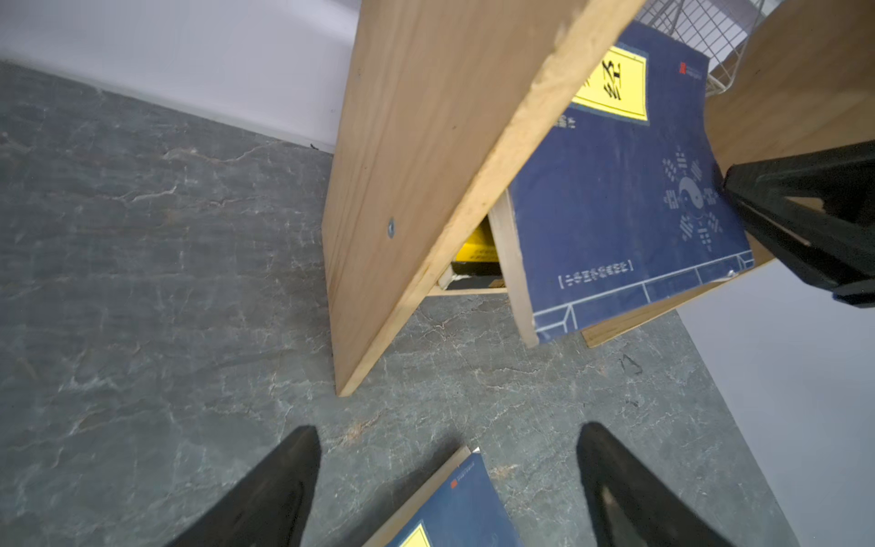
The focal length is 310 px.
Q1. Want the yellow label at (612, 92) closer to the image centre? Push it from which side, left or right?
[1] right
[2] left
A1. 1

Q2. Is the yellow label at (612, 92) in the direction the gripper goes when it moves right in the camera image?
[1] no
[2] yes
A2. 2

